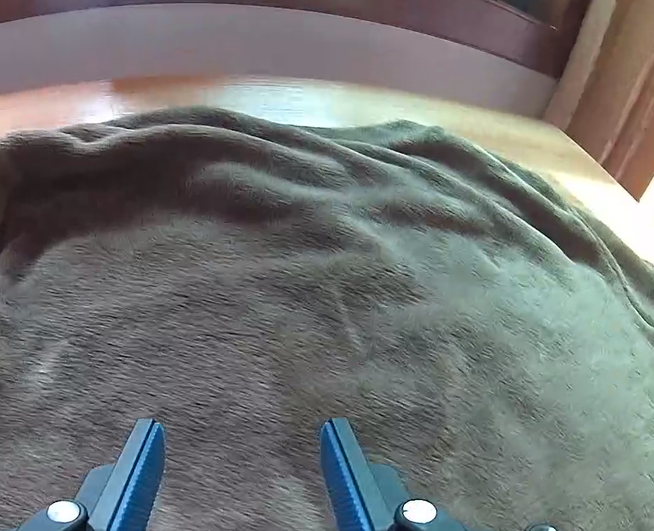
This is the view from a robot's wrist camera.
<question>Give the depth of the brown fleece garment near (271, 300) relative to the camera. (Unit: cm)</question>
<answer>roughly 18.8 cm</answer>
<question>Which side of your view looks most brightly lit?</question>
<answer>The right side looks brightest, with a washed-out patch of light near its edge.</answer>
<question>I want to know how far point (435, 406) is from the camera. (Unit: cm)</question>
<answer>roughly 17.2 cm</answer>
<question>At what distance from the camera does point (502, 375) appear, in cm?</question>
<answer>roughly 19.3 cm</answer>
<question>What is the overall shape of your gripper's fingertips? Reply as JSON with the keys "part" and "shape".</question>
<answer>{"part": "gripper fingertips", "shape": "tapered wedge"}</answer>
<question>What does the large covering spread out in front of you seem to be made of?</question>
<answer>It seems to be made of a soft, fuzzy fleece-like fabric.</answer>
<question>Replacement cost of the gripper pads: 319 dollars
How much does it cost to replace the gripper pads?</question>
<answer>319 dollars</answer>
